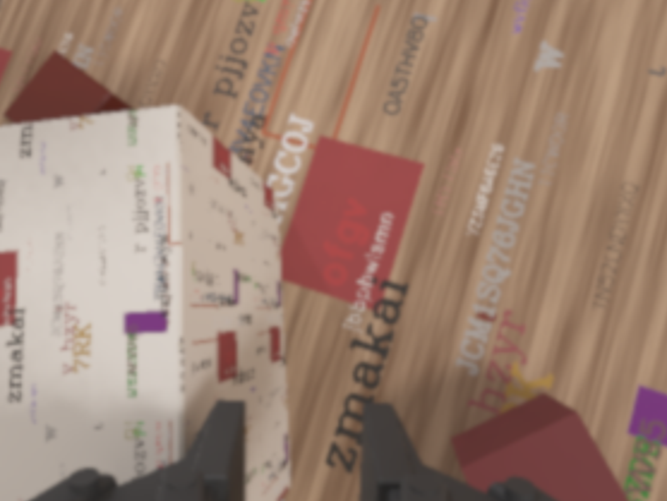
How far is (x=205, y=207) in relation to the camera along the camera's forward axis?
5.35 inches

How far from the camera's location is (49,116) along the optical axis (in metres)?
0.202

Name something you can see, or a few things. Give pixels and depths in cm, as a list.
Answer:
- box (15, 339): 12.1 cm
- block (555, 466): 16.2 cm

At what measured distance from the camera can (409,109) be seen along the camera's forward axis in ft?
0.713

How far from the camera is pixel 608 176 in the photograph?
206 mm

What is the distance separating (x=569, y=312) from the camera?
203 mm

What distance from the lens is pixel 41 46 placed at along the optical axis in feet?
0.792

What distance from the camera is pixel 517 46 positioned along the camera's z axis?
215 mm

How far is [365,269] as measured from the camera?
213 millimetres
